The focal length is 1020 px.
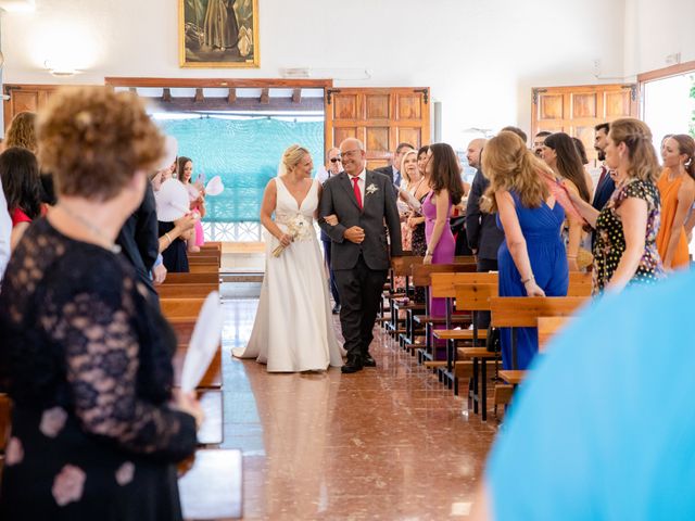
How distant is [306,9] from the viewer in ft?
52.1

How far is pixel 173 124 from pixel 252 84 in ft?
18.7

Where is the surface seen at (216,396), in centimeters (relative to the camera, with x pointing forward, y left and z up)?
(410, 53, -55)

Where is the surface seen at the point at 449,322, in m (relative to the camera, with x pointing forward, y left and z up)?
(7.94, -0.79, -0.49)

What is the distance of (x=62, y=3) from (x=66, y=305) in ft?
48.8

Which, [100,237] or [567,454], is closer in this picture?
[567,454]

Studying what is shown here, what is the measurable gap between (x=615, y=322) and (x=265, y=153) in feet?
68.5

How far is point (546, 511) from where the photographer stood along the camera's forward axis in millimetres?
506

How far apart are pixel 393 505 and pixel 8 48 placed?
13.0 meters

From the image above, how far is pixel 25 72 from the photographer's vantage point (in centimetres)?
1563

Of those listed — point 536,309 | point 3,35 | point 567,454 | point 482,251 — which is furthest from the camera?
point 3,35

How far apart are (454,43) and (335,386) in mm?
9662

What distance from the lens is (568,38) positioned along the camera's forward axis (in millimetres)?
16203

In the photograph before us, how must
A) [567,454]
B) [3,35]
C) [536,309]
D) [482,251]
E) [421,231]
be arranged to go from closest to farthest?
[567,454]
[536,309]
[482,251]
[421,231]
[3,35]

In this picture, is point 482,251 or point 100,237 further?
point 482,251

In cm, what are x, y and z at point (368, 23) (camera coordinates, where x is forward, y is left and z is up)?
(1608, -33, 375)

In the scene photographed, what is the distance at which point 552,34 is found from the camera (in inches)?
639

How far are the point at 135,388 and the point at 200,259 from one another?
27.6ft

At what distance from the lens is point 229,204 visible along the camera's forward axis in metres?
20.8

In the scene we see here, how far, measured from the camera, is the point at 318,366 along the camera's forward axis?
846cm

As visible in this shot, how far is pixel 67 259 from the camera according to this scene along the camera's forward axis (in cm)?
184

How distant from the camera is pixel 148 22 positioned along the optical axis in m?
15.7

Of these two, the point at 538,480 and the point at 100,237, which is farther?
the point at 100,237
